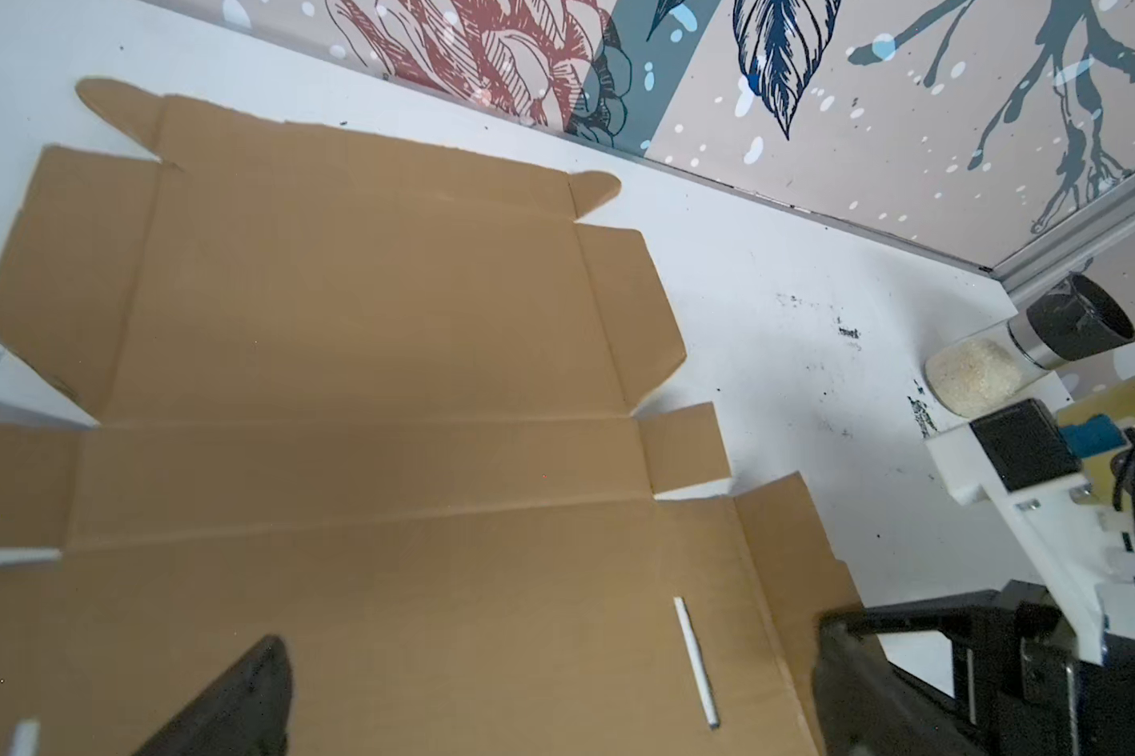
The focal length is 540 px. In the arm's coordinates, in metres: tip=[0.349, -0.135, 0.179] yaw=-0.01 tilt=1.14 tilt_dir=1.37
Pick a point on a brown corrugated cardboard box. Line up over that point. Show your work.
Brown corrugated cardboard box: pixel (347, 335)
Where the gripper would land: (383, 727)
Gap right in the picture ≈ -0.050 m
Gap up in the picture ≈ 0.172 m
Picture right, in the arm's axes = (cos(yaw), sin(yaw)) = (cos(-0.01), sin(-0.01)) = (1.000, -0.010)
Picture up, in the arm's axes = (-sin(yaw), cos(yaw)) = (0.010, 1.000)
Move = gap right * picture right + gap up * picture up = -0.050 * (1.000, -0.010) + 0.172 * (0.010, 1.000) = (-0.048, 0.172) m
Target = tip + move = (0.349, -0.135) + (-0.048, 0.172) = (0.301, 0.037) m
Length of the move = sqrt((-0.048)^2 + 0.172^2) = 0.179 m
Lined up before moving (within 0.02 m)? 0.179 >= 0.02, so no
